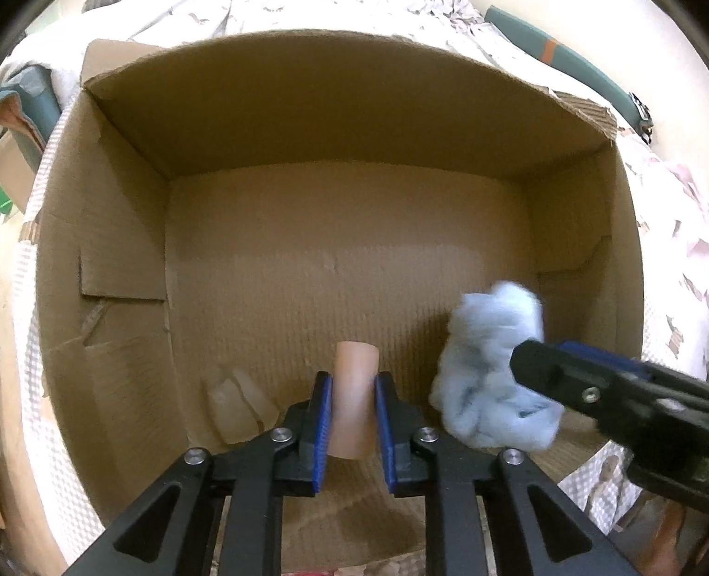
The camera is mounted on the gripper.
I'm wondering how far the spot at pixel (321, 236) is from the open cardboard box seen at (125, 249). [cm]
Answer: Roughly 11.3 cm.
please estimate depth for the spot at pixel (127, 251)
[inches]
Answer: Roughly 4.4 in.
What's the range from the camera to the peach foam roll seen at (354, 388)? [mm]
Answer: Roughly 112 mm.
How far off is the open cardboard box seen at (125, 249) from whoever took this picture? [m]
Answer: Roughly 0.110 m.
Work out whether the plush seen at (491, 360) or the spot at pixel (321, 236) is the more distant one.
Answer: The spot at pixel (321, 236).
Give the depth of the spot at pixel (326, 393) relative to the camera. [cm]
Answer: Roughly 10.6 cm.
